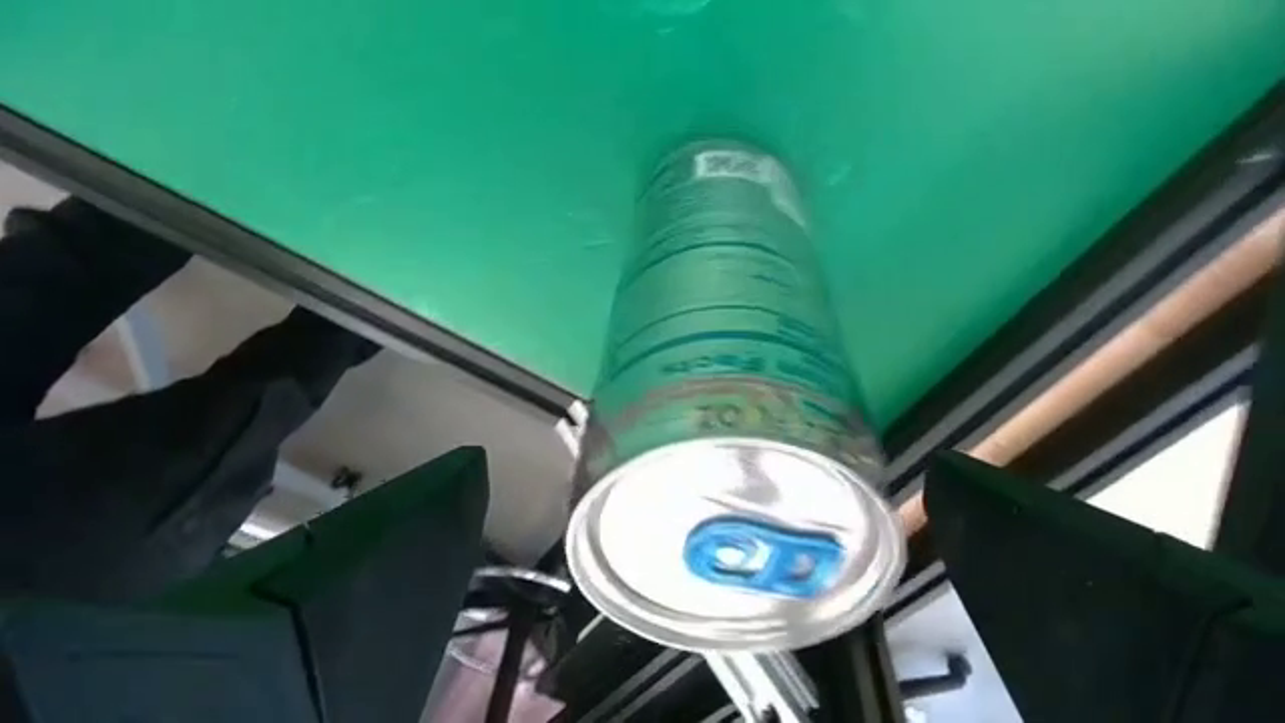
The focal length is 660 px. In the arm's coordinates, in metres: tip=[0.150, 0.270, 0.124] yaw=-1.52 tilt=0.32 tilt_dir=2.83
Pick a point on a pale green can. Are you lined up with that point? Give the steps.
Pale green can: at (733, 362)
Spot straight below the gripper: (708, 475)
Offset right in the picture ≈ 0.003 m
Offset up in the picture ≈ 0.021 m
Picture right, in the arm's axes = (cos(yaw), sin(yaw)) = (cos(-1.52), sin(-1.52)) = (0.051, -0.999)
Picture up, in the arm's axes = (-sin(yaw), cos(yaw)) = (0.999, 0.051)
Move = offset right · picture right + offset up · picture up = 0.003 · (0.051, -0.999) + 0.021 · (0.999, 0.051) = (0.021, -0.002) m
Goal = tip + move = (0.150, 0.270) + (0.021, -0.002) = (0.171, 0.268) m
Length of the move = √(0.021² + (-0.002)²) = 0.021 m
Lined up (within 0.02 m)? 0.021 ≥ 0.02, so no
